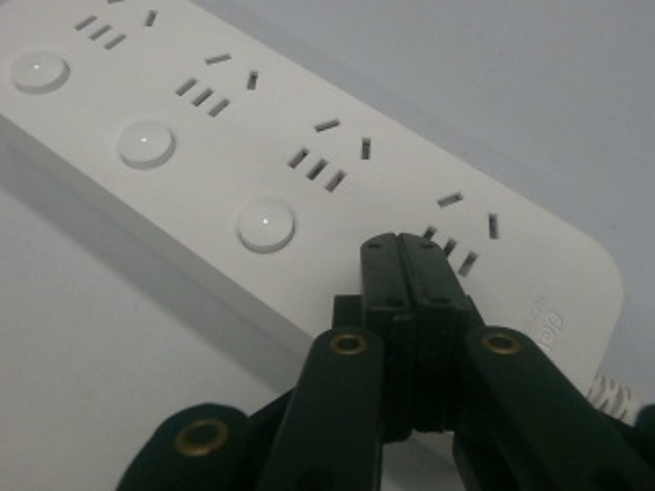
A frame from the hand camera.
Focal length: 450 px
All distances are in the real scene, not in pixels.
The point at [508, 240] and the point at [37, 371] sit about 13.6 cm from each other.
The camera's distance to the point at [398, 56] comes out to 18.9 cm.
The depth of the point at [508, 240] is 11.8 cm.
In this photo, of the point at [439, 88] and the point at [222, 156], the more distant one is the point at [439, 88].
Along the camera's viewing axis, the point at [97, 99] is 13.2 cm out.
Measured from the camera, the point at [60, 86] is 13.3 cm away.
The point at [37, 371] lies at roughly 12.8 cm from the camera.
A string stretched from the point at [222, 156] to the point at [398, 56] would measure 10.3 cm.
